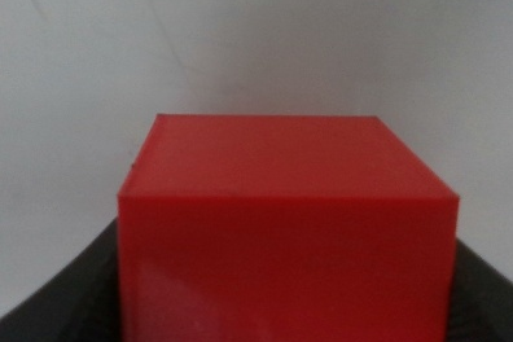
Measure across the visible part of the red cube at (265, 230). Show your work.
True span ≈ 4.9 cm
Edge pixels: (118, 230), (455, 230)
Span in the image = 455 - 118 = 337 px
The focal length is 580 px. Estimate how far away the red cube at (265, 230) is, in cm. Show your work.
Depth = focal length · true span / span in the image = 580 · 4.9 / 337 = 8.4 cm
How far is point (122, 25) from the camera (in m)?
0.140
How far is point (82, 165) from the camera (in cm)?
14.8
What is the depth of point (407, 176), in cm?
9.3
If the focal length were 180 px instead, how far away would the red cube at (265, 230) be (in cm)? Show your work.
Depth = focal length · true span / span in the image = 180 · 4.9 / 337 = 2.6 cm
